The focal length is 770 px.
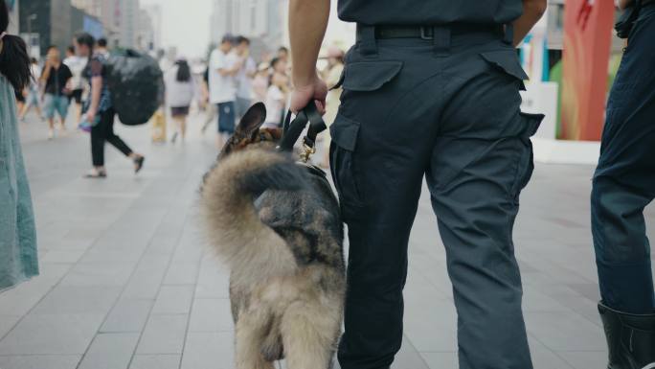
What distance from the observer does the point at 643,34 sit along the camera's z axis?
3.07 meters

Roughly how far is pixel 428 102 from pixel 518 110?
0.29 meters

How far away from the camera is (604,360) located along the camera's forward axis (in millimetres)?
3762

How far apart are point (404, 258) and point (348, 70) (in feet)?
2.32

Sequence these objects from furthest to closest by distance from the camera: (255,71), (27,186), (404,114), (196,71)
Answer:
(196,71)
(255,71)
(27,186)
(404,114)

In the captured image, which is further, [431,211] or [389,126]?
[431,211]

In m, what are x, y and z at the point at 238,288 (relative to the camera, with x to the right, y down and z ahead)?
(-0.29, 0.34, 2.52)

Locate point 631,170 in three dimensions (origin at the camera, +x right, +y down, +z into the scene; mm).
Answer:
(1229, -58, 3105)

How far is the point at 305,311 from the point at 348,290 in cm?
44

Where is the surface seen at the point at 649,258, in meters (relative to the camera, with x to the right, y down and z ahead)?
(1.34, 0.31, 3.21)

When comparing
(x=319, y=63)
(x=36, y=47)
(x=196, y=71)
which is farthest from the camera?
(x=36, y=47)

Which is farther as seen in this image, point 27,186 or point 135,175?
point 135,175

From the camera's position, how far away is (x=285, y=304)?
7.88 ft

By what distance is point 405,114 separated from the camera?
2406mm

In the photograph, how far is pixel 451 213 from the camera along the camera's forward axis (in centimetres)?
235

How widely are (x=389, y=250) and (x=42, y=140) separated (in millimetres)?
15603

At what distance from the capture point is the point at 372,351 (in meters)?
2.85

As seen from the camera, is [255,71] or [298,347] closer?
[298,347]

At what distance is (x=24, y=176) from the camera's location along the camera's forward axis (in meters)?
3.80

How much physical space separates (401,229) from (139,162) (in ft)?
28.6

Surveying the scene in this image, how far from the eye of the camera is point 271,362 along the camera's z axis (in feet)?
8.58

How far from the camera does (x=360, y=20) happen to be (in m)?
2.48

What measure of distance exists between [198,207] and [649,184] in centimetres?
185
